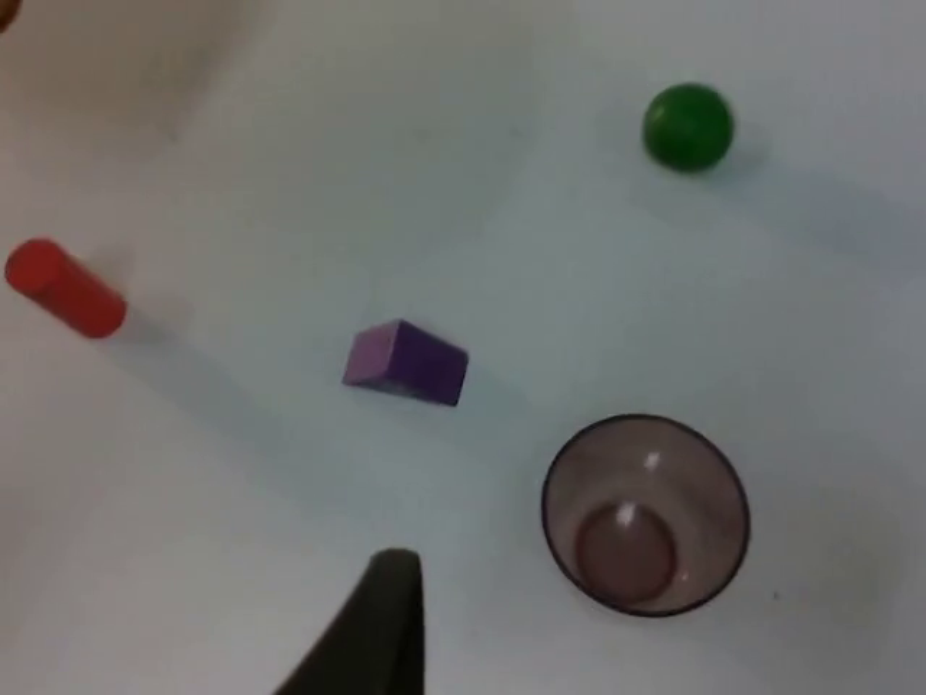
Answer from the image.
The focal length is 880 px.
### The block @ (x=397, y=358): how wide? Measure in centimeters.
Somewhere near 3 centimeters.

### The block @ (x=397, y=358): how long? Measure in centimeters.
6 centimeters, roughly.

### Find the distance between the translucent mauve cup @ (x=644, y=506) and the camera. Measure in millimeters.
The depth is 389 millimeters.

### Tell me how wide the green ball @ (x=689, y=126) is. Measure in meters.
I'd estimate 0.04 meters.

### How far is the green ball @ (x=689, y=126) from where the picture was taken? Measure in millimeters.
The green ball @ (x=689, y=126) sits about 431 millimeters away.

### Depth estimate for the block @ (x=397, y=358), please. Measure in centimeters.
That's 40 centimeters.

